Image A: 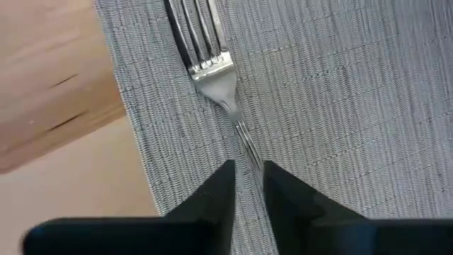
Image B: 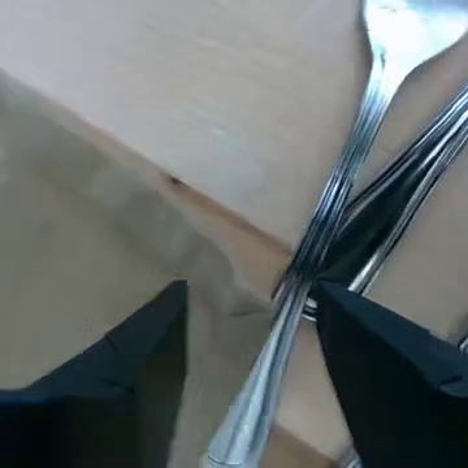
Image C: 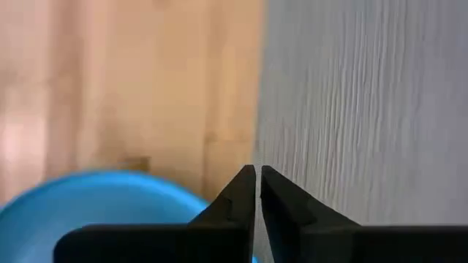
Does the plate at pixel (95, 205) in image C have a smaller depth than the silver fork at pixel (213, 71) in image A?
no
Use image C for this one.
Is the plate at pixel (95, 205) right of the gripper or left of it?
left
